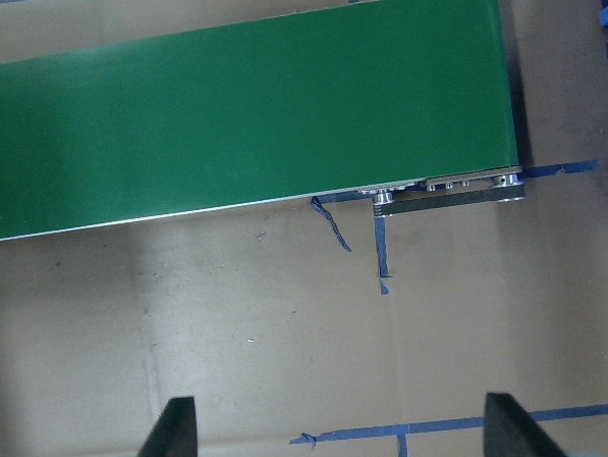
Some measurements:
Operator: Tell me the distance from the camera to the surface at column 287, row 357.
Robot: 18.8 inches
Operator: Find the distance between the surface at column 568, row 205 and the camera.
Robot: 18.1 inches
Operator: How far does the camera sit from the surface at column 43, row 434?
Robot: 19.4 inches
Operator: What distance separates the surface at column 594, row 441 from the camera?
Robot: 18.3 inches
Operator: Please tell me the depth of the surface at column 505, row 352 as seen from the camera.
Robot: 18.4 inches
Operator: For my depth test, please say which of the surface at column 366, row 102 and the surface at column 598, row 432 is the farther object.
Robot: the surface at column 598, row 432
